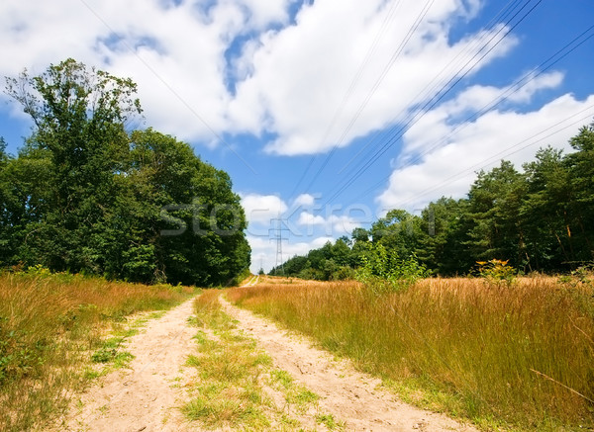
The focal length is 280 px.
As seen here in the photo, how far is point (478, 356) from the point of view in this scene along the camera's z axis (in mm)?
3471

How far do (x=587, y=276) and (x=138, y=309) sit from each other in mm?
12314

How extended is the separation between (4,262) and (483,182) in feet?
205

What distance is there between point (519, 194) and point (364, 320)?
3840 centimetres

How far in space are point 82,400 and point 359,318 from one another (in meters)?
4.60

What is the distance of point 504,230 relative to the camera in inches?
1405

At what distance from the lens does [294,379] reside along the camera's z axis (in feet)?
13.1

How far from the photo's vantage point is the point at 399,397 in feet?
11.0

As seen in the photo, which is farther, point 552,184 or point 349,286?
point 552,184

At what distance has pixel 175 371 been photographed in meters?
4.07

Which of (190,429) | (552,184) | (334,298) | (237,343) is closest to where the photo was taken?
(190,429)

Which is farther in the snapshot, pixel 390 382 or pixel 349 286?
pixel 349 286

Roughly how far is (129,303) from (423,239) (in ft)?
183

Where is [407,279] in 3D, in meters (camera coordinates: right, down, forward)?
(2.77, 1.59, 7.06)

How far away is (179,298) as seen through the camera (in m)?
19.4

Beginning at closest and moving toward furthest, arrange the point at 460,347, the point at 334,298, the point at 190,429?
the point at 190,429 → the point at 460,347 → the point at 334,298

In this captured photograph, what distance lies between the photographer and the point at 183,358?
470 centimetres

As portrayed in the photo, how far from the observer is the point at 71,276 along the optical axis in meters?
12.0

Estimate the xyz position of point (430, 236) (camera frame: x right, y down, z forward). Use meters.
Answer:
(25.96, 4.05, 54.81)

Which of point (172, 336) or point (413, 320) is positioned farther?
point (172, 336)

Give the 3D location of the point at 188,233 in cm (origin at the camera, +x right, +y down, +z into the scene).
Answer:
(-1247, 205, 3234)

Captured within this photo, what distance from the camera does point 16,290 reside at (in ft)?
16.8

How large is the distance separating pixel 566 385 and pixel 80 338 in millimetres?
7007
